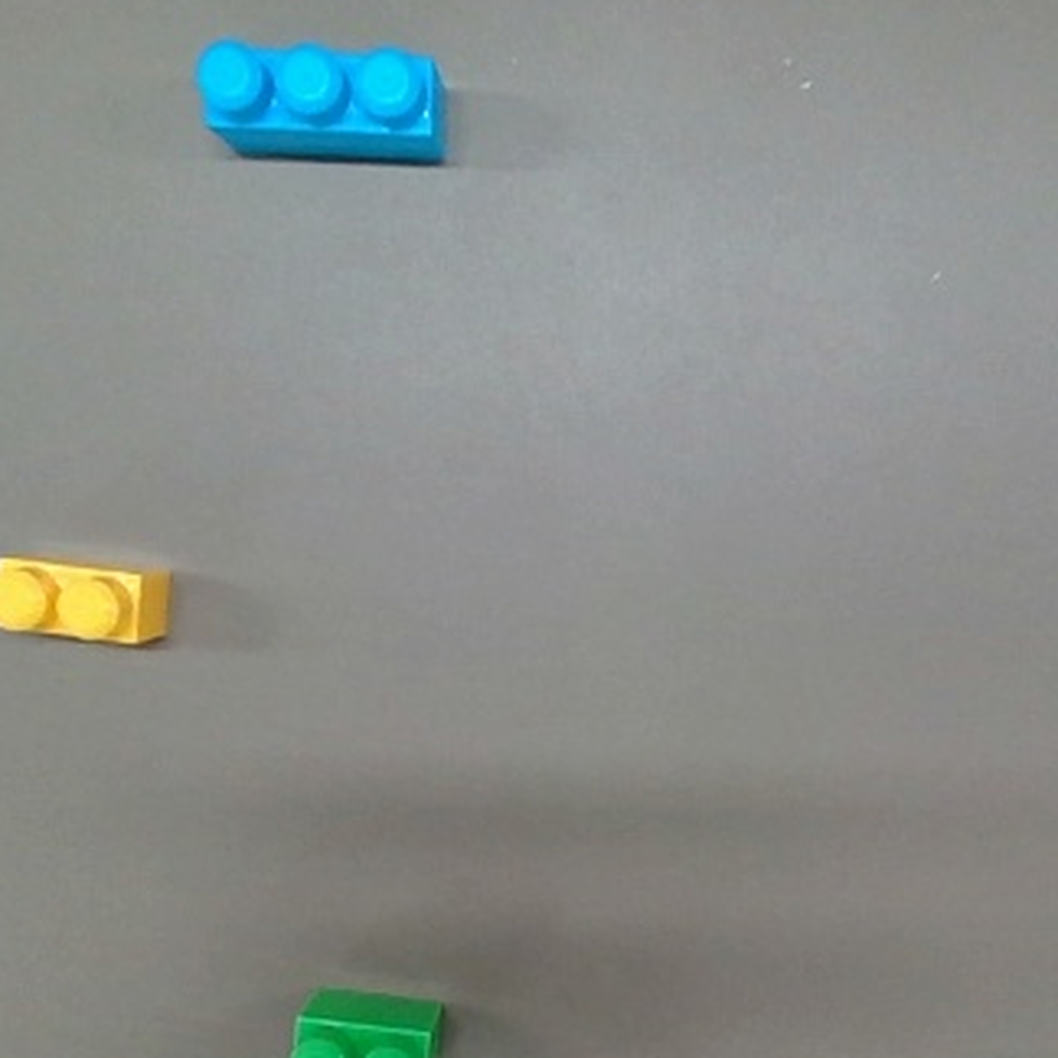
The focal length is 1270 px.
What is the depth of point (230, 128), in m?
0.53
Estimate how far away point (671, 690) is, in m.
0.60
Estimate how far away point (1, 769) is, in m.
0.60
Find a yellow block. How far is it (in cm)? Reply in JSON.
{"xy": [102, 605], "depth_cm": 54.3}
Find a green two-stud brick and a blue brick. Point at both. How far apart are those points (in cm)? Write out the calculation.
Green two-stud brick: pixel (377, 1040), depth ≈ 58.8 cm
Blue brick: pixel (305, 99), depth ≈ 51.2 cm
Difference across the image ≈ 40.2 cm
Depth difference = 58.8 − 51.2 = 7.6 cm
Distance = √(difference across the image² + depth difference²) = √(40.2² + 7.6²) = 40.9 cm
